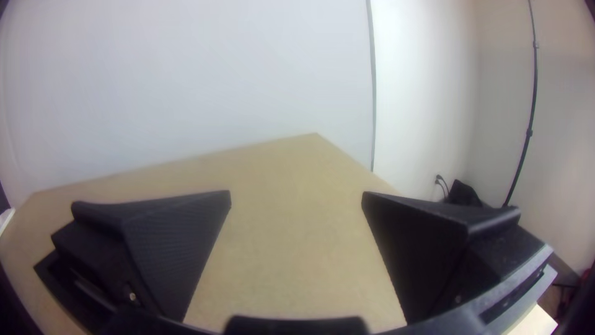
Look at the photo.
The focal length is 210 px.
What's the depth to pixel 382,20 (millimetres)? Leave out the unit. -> 685
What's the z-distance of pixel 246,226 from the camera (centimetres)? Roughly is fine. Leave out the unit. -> 28
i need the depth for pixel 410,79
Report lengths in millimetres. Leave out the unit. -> 812
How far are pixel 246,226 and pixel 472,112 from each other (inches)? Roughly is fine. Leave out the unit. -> 59
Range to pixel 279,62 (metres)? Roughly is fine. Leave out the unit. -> 0.63
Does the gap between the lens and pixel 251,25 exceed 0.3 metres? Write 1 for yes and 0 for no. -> 1
